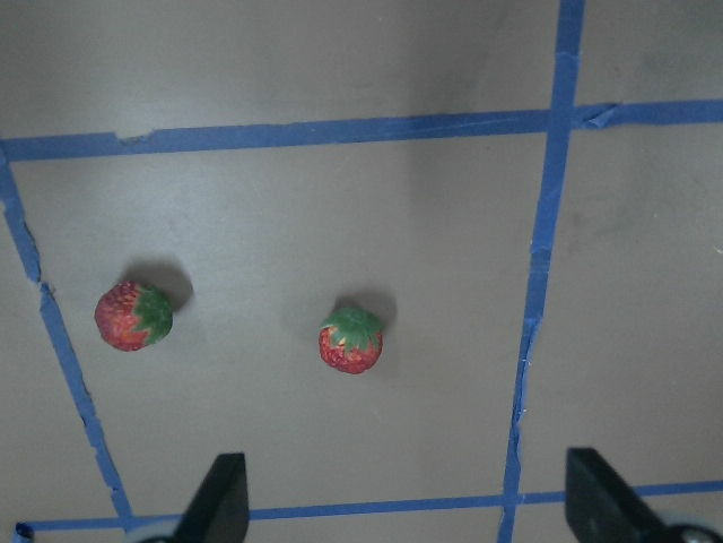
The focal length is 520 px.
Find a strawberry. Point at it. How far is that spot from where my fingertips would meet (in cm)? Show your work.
Where the fingertips would meet: pixel (403, 462), depth: about 16.0 cm
Strawberry: pixel (133, 317), depth: about 23.1 cm
Ahead = object depth - fingertip depth = 23.1 - 16.0 = 7.1 cm
Right of the fingertips: about -11.3 cm
Down from the fingertips: about -3.9 cm
Distance = sqrt(ahead^2 + right^2 + down^2) = sqrt(7.1^2 + (-11.3)^2 + (-3.9)^2) = 13.9 cm
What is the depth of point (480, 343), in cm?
27.6
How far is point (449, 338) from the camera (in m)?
0.274
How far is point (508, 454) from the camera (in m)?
0.314
